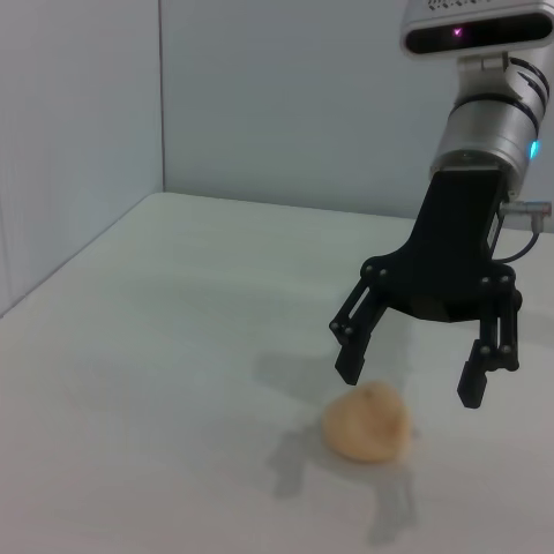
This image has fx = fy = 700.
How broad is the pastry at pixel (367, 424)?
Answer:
6.4 cm.
